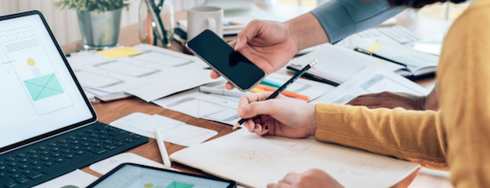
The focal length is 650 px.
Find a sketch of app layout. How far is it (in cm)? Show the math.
Position in the image: (206, 107)
Opposite edges: (155, 101), (236, 111)
Apparent size = sqrt((236 - 155)**2 + (111 - 101)**2) = 82 px
True size ~ 13.2 cm
Depth = focal length * true size / apparent size = 650 * 13.2 / 82 = 104.6 cm
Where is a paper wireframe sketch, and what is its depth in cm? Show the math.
Position in the image: (140, 72)
Opposite edges: (73, 69), (207, 73)
Apparent size = sqrt((207 - 73)**2 + (73 - 69)**2) = 134 px
True size ~ 24.5 cm
Depth = focal length * true size / apparent size = 650 * 24.5 / 134 = 118.8 cm
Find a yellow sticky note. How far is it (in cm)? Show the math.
Position in the image: (118, 52)
Opposite edges: (98, 53), (140, 52)
Apparent size = sqrt((140 - 98)**2 + (53 - 52)**2) = 42 px
True size ~ 8.5 cm
Depth = focal length * true size / apparent size = 650 * 8.5 / 42 = 131.5 cm
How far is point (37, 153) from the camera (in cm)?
85.6
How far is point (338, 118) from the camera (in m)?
0.93
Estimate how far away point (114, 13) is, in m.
1.34
